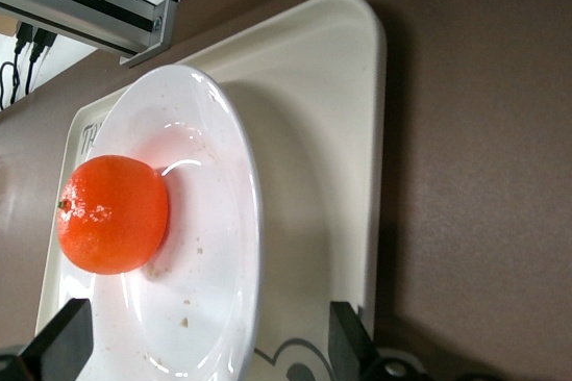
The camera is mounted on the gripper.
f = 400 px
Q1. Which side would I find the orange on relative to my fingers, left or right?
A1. Left

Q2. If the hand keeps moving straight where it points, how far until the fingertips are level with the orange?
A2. 6.8 cm

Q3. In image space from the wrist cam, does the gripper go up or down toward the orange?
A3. Up

